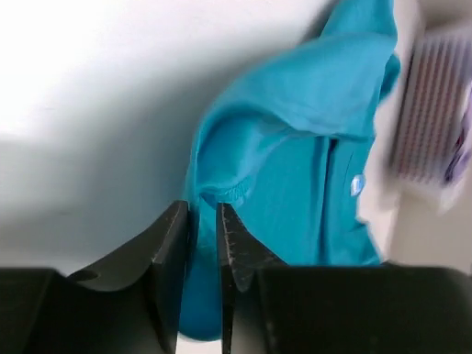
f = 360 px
<question>Relative to the gripper, is the teal cloth at (x=259, y=136) on the left? Answer yes or no.</question>
<answer>no</answer>
<question>How far does the TCP still need to travel forward to reach the level of the teal cloth at (x=259, y=136)? Reply in plain English.</question>
<answer>Only counting the approach direction, the teal cloth at (x=259, y=136) is forward of the fingertip plane by 95 millimetres.</answer>
